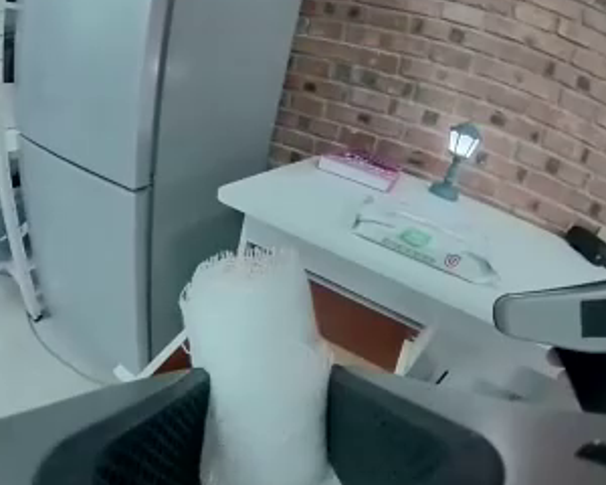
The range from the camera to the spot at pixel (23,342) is 772 mm.
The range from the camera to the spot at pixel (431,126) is 794 mm.
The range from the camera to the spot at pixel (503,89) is 688 mm.
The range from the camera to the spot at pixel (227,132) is 663 mm.
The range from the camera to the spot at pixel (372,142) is 869 mm.
